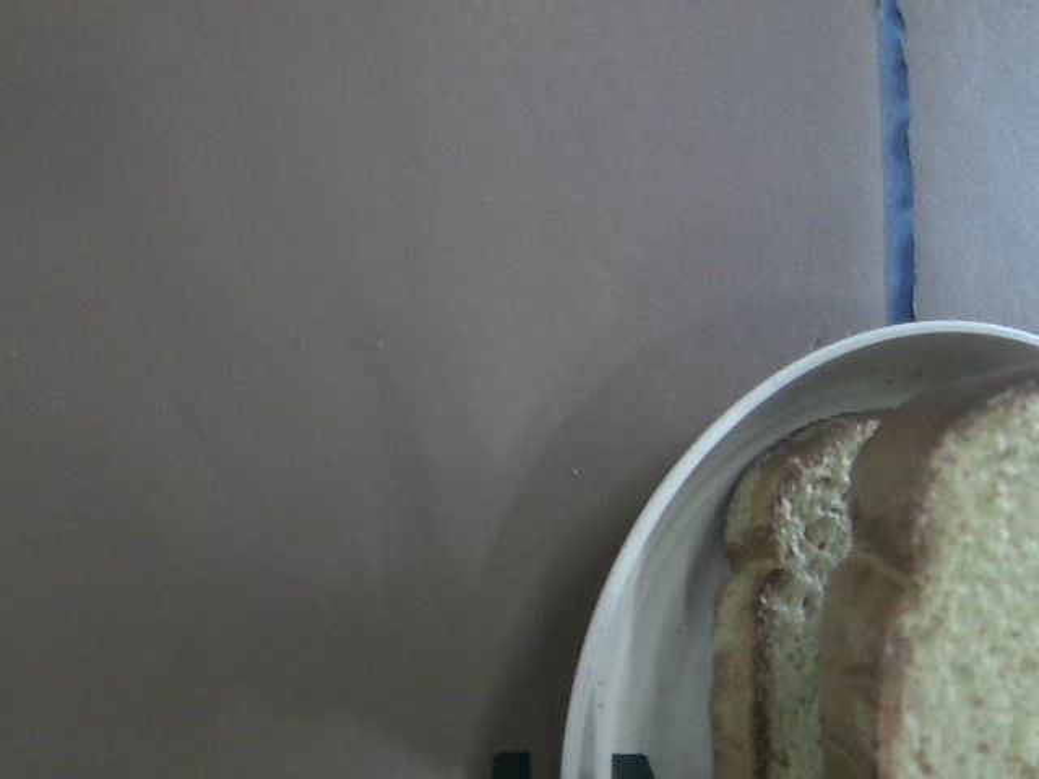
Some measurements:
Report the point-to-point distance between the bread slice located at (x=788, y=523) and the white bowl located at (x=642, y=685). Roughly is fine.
2 inches
